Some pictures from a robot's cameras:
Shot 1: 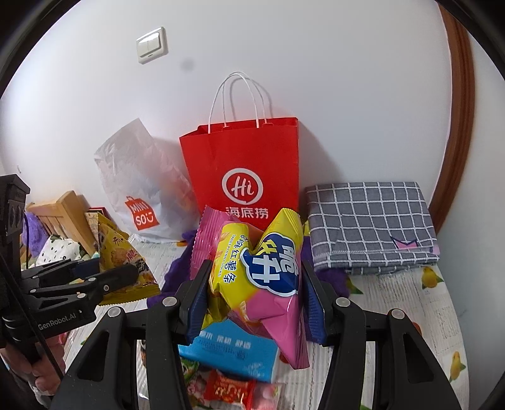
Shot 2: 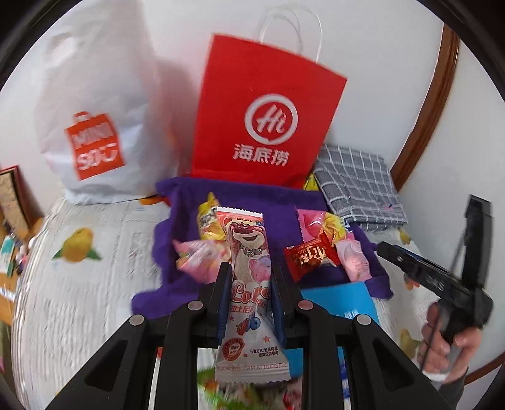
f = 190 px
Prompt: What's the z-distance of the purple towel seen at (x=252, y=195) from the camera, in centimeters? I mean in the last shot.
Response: 34.2cm

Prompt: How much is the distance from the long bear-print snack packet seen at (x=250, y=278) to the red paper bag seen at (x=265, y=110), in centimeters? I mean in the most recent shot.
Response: 24.5cm

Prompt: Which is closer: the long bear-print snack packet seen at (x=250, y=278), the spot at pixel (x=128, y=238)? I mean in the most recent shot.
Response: the long bear-print snack packet seen at (x=250, y=278)

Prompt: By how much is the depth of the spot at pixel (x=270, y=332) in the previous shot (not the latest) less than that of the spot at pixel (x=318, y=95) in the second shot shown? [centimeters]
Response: 17.0cm

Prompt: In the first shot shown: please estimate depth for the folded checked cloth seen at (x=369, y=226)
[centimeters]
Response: 39.0cm

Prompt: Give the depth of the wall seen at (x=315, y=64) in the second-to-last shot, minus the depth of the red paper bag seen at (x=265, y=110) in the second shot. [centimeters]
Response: 4.6cm

